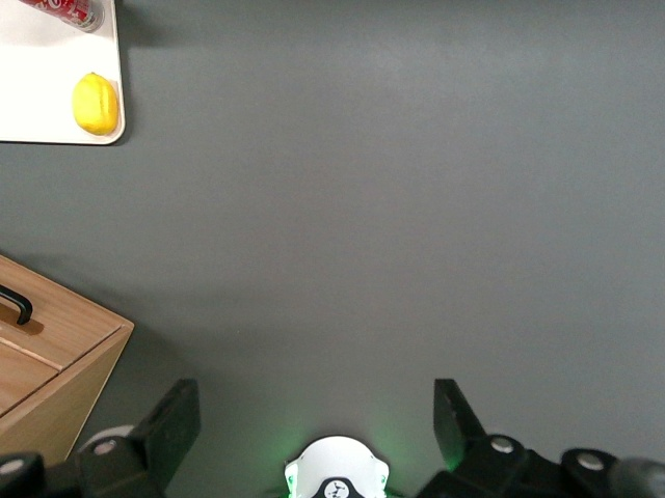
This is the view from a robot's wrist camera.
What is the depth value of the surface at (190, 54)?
roughly 57.4 centimeters
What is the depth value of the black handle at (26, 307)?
roughly 53.2 centimeters
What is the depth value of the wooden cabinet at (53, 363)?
roughly 50.3 centimeters
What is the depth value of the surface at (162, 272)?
roughly 64.5 centimeters
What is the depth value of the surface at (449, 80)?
roughly 59.5 centimeters
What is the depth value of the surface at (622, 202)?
roughly 64.7 centimeters
